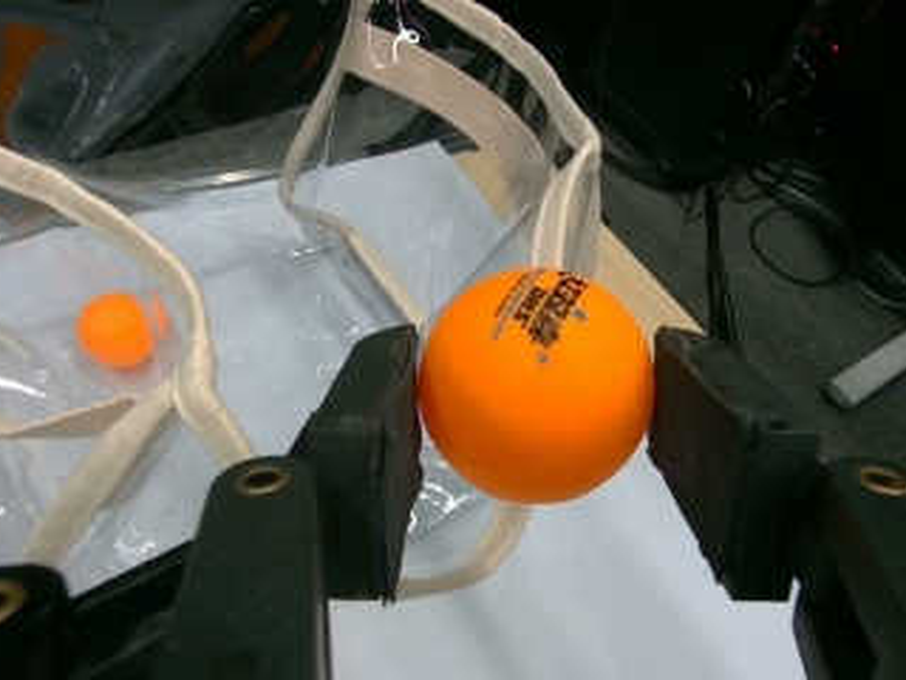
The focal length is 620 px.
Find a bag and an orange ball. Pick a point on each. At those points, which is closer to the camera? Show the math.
Bag: at (434, 188), depth ≈ 46.9 cm
Orange ball: at (533, 386), depth ≈ 8.4 cm
Compare the depths: 8.4 < 46.9
Answer: orange ball
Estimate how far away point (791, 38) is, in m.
1.510
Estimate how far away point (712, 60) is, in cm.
140.1
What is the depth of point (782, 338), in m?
1.364
